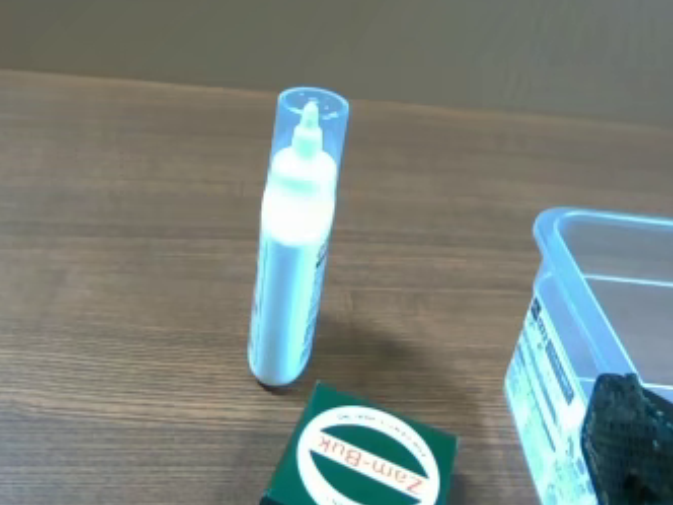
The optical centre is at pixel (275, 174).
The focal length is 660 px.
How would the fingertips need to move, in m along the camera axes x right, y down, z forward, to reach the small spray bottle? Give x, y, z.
[0.016, -0.052, 0.176]
